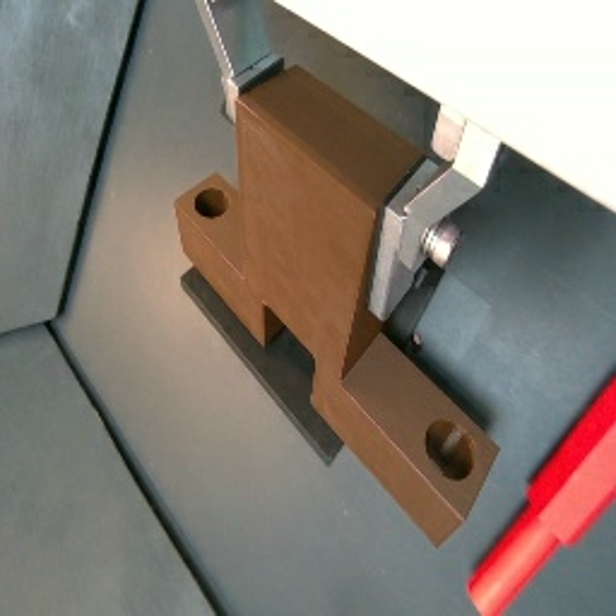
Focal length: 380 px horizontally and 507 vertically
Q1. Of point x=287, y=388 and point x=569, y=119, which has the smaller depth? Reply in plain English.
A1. Of point x=287, y=388 and point x=569, y=119, the camera is closer to point x=569, y=119.

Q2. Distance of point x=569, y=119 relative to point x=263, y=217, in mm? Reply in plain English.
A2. The vector from point x=263, y=217 to point x=569, y=119 has a length of 101 mm.

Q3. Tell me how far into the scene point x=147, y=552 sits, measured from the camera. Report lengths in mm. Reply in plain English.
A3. In camera coordinates, point x=147, y=552 has a depth of 280 mm.

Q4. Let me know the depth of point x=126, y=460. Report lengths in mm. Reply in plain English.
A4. The camera is separated from point x=126, y=460 by 317 mm.

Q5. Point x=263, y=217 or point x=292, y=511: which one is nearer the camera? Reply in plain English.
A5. Of point x=263, y=217 and point x=292, y=511, the one in front from the camera's view is point x=263, y=217.

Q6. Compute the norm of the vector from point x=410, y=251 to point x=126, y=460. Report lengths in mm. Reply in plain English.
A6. The distance of point x=410, y=251 from point x=126, y=460 is about 298 mm.

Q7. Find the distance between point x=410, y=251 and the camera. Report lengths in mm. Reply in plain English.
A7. The image puts point x=410, y=251 at a depth of 105 mm.

